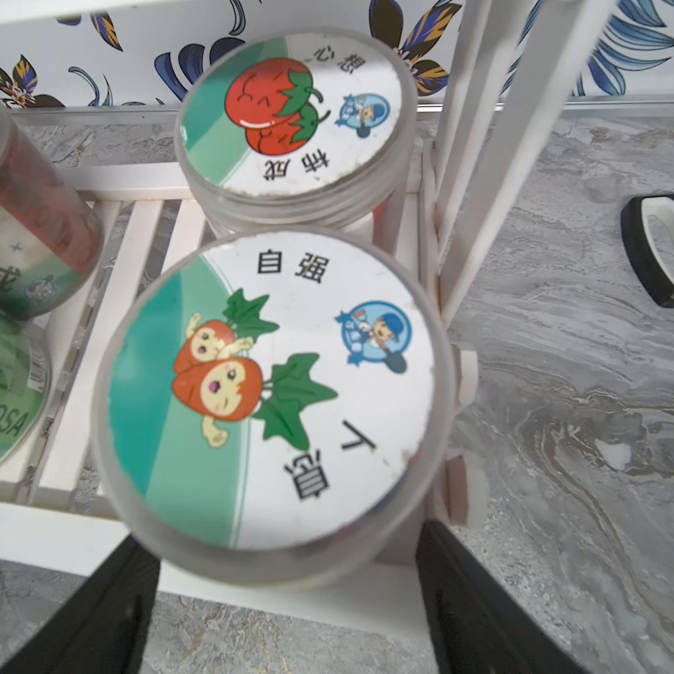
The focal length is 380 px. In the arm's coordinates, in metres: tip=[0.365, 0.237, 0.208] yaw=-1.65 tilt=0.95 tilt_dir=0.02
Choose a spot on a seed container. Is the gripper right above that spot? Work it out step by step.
Seed container: pixel (273, 395)
Spot straight below the gripper: (333, 543)
Error right in the picture ≈ -0.002 m
Error up in the picture ≈ 0.028 m
Picture right, in the arm's axes = (cos(yaw), sin(yaw)) = (cos(-1.65), sin(-1.65)) = (-0.079, -0.997)
Picture up, in the arm's axes = (-sin(yaw), cos(yaw)) = (0.997, -0.079)
Move = error right × picture right + error up × picture up = -0.002 × (-0.079, -0.997) + 0.028 × (0.997, -0.079) = (0.028, 0.000) m
New position = tip + move = (0.365, 0.237) + (0.028, 0.000) = (0.393, 0.237) m
Length of the move = √(0.028² + 0.000²) = 0.028 m
Lined up (within 0.02 m)? 0.028 ≥ 0.02, so no
